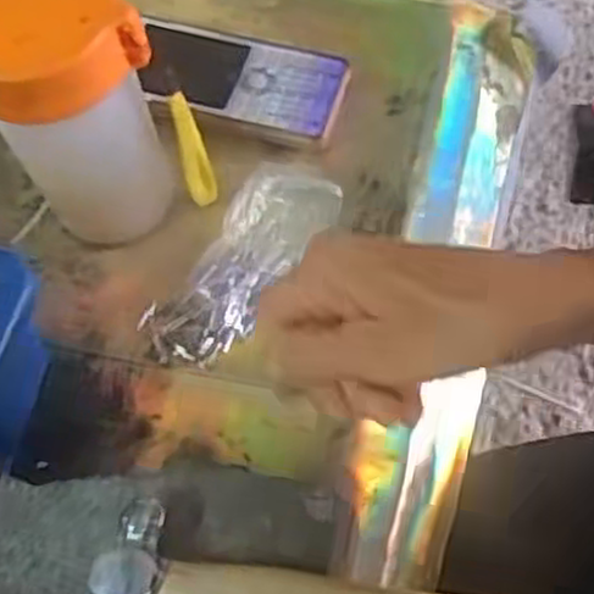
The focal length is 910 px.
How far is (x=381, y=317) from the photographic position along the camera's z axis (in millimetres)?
306

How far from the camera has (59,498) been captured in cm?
34.8

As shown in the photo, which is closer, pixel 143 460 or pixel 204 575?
pixel 204 575

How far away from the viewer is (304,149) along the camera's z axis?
477 millimetres

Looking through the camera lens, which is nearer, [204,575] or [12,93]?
[204,575]

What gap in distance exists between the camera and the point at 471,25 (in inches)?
20.36

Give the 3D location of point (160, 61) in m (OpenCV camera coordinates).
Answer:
(-0.069, -0.121, 0.490)

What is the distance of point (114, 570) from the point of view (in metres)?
0.314

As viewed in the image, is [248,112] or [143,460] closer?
[143,460]

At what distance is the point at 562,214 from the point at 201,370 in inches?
29.43

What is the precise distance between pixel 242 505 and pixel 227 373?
0.100 metres

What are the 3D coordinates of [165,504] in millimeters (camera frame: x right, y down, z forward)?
(-48, 76, 338)

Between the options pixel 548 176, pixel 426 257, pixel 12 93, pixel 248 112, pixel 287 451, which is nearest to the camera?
pixel 426 257

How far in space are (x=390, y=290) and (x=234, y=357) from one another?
144mm

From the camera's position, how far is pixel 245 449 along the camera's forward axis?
1.343 feet

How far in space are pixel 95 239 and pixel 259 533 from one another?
19.3 cm

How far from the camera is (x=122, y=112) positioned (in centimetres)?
40.7

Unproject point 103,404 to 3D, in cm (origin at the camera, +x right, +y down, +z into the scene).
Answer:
(-8.7, 4.9, 42.3)

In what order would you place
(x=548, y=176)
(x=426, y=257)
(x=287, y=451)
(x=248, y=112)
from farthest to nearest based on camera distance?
1. (x=548, y=176)
2. (x=248, y=112)
3. (x=287, y=451)
4. (x=426, y=257)

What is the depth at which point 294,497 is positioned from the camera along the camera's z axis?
1.114ft

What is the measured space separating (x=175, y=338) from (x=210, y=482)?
0.111 metres

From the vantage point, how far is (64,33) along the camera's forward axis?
1.170ft

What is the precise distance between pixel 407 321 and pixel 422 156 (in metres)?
0.187
